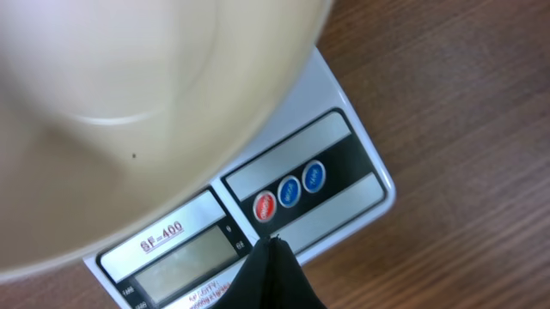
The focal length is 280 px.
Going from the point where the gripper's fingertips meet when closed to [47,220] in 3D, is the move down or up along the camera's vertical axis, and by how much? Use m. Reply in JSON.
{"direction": "up", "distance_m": 0.017}

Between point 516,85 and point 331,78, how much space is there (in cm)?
11.8

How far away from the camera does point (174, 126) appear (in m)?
0.113

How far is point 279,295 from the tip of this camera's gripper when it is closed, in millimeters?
35

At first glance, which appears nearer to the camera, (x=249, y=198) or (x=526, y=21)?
(x=249, y=198)

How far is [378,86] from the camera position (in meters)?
0.159

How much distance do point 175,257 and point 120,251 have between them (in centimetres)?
2.6

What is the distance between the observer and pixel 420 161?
162 millimetres

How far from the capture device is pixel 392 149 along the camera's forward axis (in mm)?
161

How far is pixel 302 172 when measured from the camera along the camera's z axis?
0.139 m

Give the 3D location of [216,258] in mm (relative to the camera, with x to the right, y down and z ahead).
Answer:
(-30, 52, 141)

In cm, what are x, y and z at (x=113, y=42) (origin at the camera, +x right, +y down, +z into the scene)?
(-6.8, -4.7, 11.6)

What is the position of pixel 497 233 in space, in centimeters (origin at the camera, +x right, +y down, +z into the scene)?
(13.2, 4.6, 16.5)

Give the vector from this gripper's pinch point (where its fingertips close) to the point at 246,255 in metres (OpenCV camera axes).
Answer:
(-0.014, 0.017, 0.047)

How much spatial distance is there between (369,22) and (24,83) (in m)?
0.168

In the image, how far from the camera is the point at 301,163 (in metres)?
0.138

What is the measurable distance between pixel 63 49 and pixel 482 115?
0.708 ft

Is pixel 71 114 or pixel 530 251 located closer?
pixel 71 114

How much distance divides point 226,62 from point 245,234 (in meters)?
0.083

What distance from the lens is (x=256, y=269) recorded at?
71mm

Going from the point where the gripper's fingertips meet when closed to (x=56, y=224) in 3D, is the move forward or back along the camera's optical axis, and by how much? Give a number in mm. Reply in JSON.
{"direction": "back", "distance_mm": 26}

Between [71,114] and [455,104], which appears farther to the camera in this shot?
[455,104]

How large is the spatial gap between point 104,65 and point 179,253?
93mm

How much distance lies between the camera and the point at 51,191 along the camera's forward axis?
0.087 meters

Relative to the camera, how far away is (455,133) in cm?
16.2
